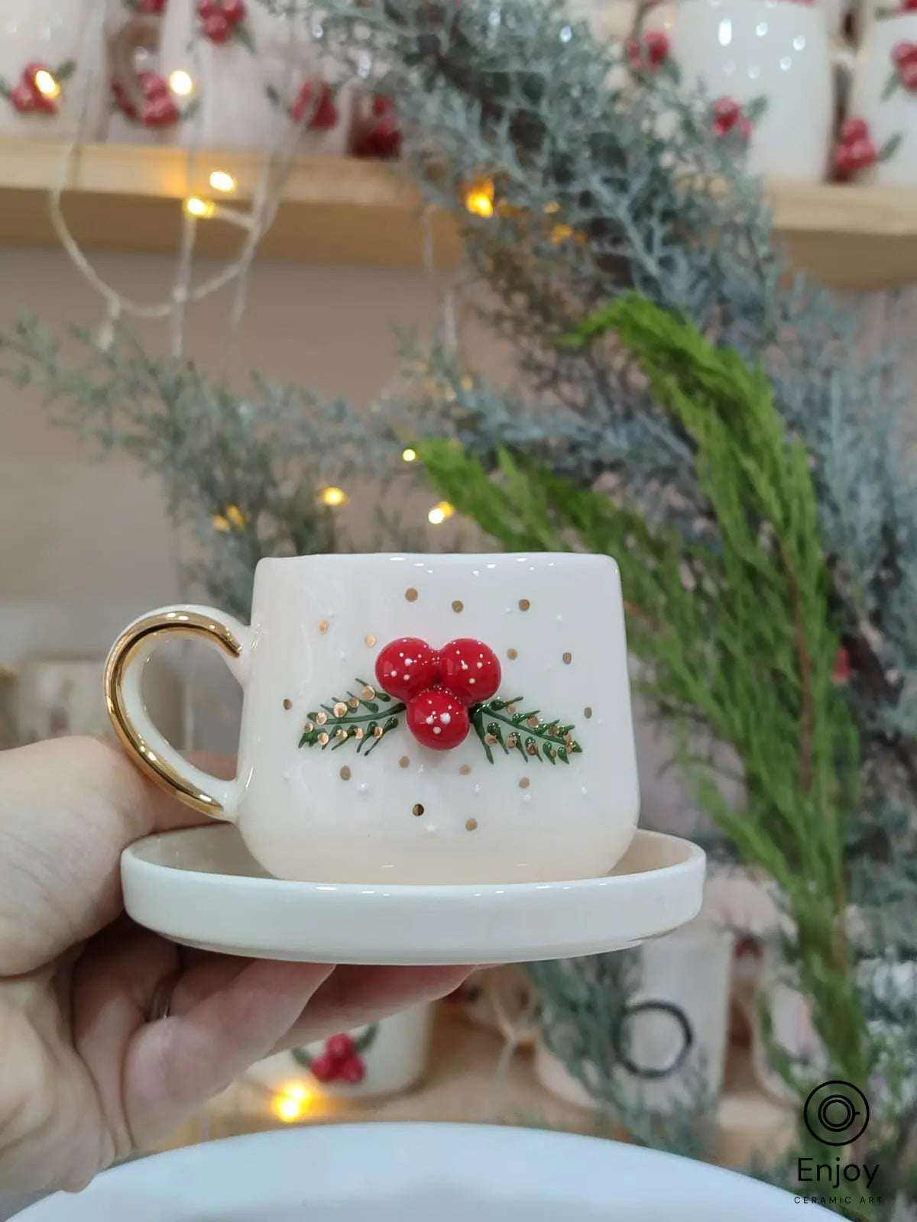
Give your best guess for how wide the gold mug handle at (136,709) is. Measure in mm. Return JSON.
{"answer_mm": 33}
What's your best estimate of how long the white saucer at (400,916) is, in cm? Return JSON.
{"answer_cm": 11.1}
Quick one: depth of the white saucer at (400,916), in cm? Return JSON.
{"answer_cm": 31.3}
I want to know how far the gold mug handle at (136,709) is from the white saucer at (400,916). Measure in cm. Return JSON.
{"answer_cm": 11.1}
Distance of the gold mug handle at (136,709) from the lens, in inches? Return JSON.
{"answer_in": 15.5}
